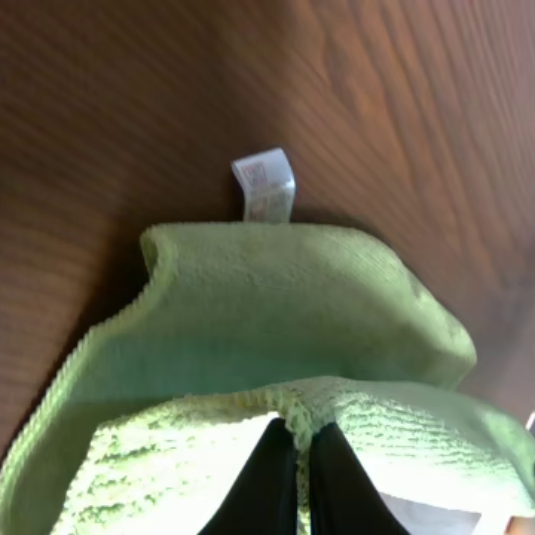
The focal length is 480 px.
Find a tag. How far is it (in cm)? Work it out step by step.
Location: (263, 170)
Edge pixels: (258, 154), (274, 222)
Size in pixels = √((274 - 258)² + (222 - 154)²) = 70 px
Physical size ≈ 2.6 cm
Depth = focal length × physical size / size in pixels = 480 × 2.6 / 70 = 17.8 cm
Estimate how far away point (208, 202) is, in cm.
15.3
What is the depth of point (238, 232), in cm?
15.6
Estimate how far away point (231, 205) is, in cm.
16.1
